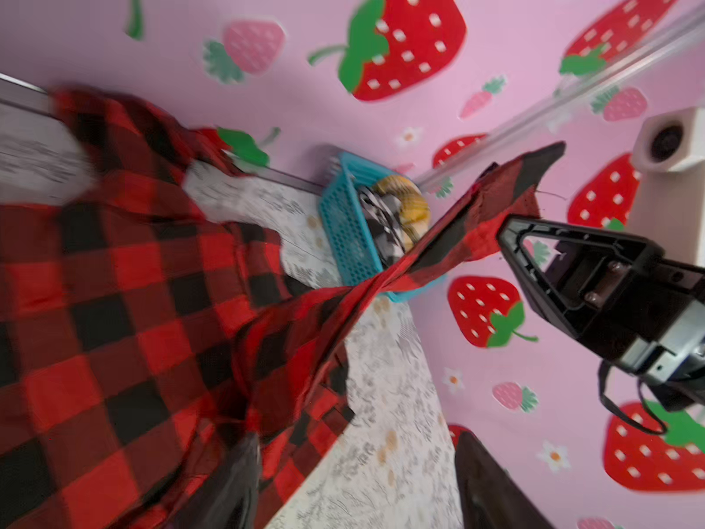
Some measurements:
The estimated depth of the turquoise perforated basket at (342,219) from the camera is 21 in.
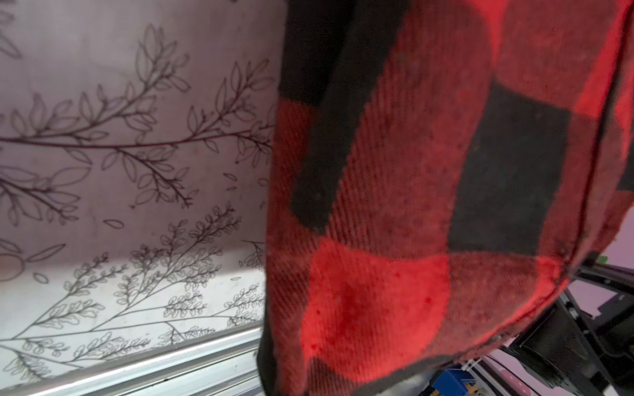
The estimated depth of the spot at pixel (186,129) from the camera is 3 in.
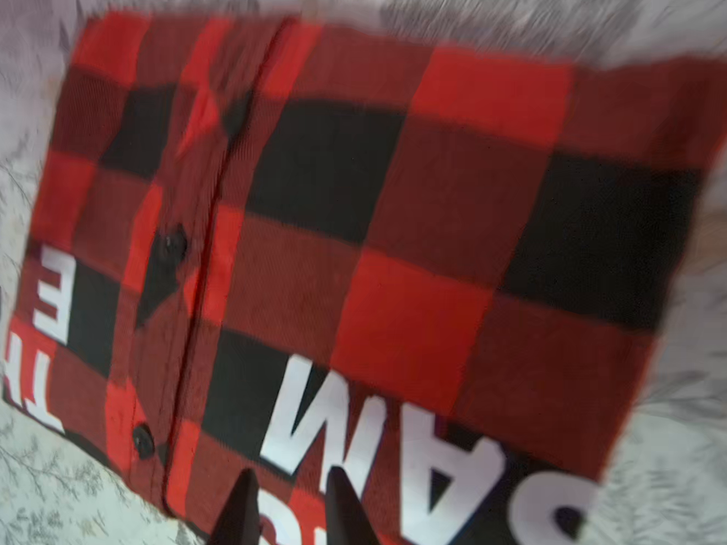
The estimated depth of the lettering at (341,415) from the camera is 5 in.
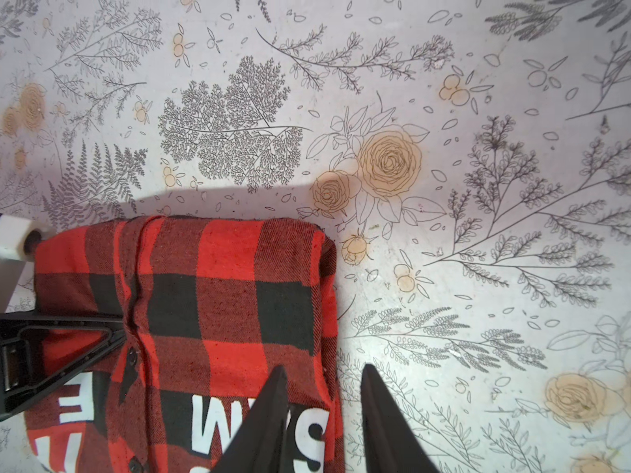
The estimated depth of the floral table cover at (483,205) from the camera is 6 in.
